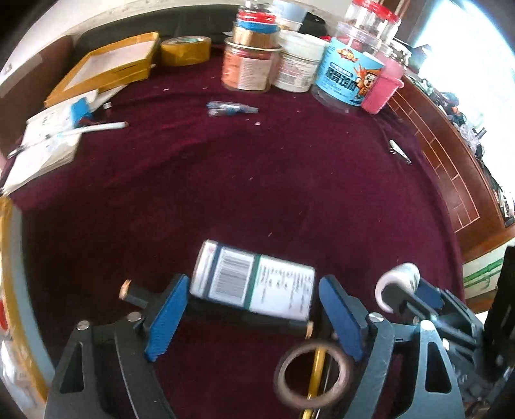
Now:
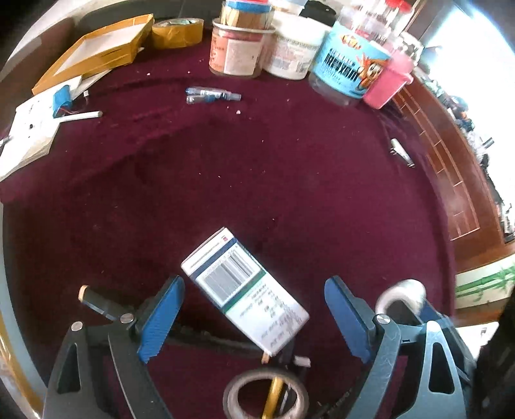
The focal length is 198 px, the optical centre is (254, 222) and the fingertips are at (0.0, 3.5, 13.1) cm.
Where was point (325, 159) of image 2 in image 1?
[334, 161]
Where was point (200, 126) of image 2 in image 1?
[226, 136]
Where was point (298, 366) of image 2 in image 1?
[336, 339]
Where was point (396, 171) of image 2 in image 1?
[397, 169]
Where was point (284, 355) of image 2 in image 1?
[323, 326]
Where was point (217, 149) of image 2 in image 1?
[244, 155]
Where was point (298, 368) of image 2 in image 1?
[336, 340]
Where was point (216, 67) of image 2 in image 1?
[230, 83]
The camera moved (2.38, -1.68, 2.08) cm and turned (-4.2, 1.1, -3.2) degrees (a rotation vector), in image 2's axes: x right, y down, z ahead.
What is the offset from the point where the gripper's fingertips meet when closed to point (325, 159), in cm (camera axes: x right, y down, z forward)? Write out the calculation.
In image 1: (334, 161)
Lens distortion: too large to triangulate
Estimated depth ≈ 20.2 cm
Right of the camera ≈ 7.9 cm
Down from the camera ≈ -7.0 cm
From the fingertips = (right, down, depth) − fingertips = (7.9, -7.0, 20.2) − (0.0, 3.5, 13.1) = (7.9, -10.5, 7.1) cm
Between the fingers? no
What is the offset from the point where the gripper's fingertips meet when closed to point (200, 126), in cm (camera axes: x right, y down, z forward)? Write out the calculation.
In image 1: (226, 136)
Lens distortion: too large to triangulate
Estimated depth ≈ 18.1 cm
Right of the camera ≈ -5.5 cm
Down from the camera ≈ -9.8 cm
From the fingertips = (right, down, depth) − fingertips = (-5.5, -9.8, 18.1) − (0.0, 3.5, 13.1) = (-5.5, -13.3, 5.0) cm
Between the fingers? no
